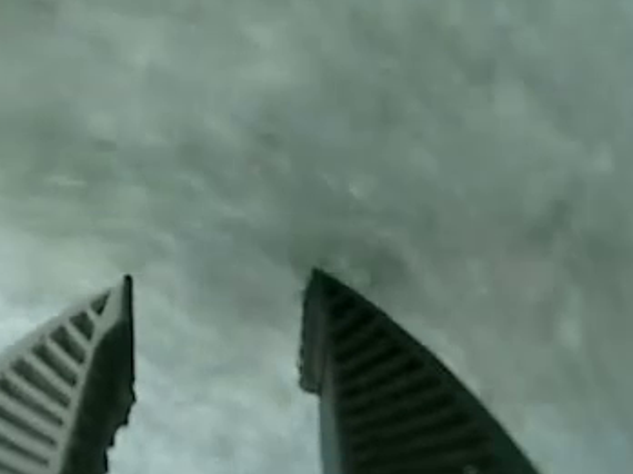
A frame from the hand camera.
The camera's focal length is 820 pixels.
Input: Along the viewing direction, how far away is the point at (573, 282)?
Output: around 0.130 m
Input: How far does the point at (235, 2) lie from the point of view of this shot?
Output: around 0.118 m
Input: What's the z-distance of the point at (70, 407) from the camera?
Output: around 0.094 m
